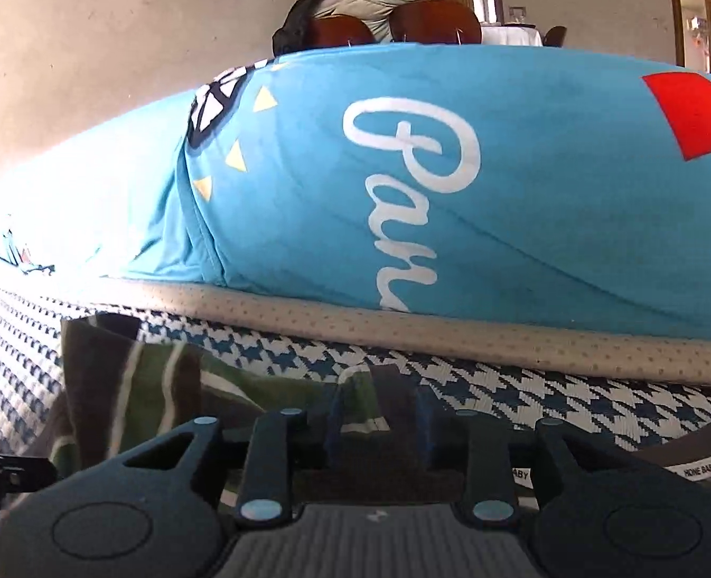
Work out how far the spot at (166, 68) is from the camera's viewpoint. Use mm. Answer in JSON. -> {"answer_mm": 1099}
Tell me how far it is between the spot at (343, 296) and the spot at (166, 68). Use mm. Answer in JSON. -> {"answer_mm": 1318}
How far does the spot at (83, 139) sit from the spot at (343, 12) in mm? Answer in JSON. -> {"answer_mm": 1285}
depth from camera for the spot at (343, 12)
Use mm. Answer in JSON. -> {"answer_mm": 1242}
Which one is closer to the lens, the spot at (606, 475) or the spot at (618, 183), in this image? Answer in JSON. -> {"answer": "spot at (606, 475)"}
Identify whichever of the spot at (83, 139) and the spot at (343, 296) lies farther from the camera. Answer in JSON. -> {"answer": "spot at (83, 139)"}
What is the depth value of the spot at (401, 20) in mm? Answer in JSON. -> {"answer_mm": 1240}
